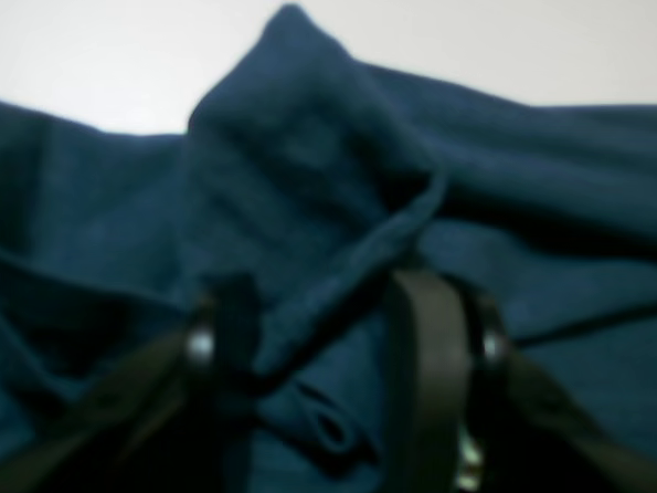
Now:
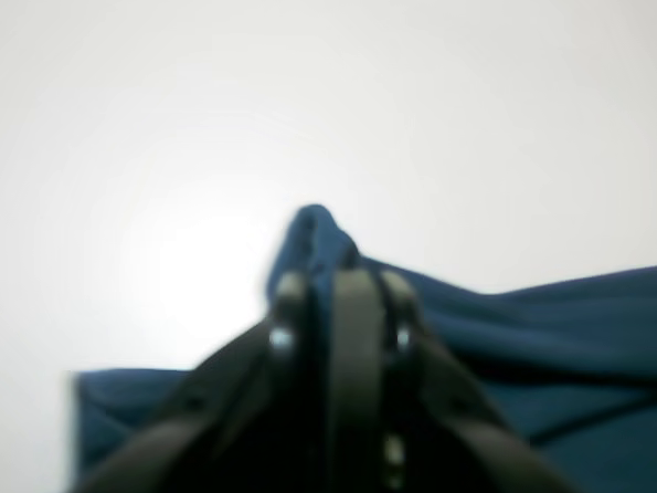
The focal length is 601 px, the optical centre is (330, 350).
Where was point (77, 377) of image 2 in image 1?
out of view
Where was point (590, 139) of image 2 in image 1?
out of view
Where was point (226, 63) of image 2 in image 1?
out of view
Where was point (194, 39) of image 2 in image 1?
out of view
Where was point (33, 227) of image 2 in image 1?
out of view
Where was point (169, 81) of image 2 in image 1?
out of view
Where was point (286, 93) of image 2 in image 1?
out of view
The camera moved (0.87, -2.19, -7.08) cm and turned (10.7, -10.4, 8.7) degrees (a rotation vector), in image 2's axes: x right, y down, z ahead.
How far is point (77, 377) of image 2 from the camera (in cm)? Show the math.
Same point in image 1: out of view, so can't triangulate
Depth by eye ≈ 21.1 cm
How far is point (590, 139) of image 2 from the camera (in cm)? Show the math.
Same point in image 1: out of view, so can't triangulate
Depth by eye ≈ 23.4 cm
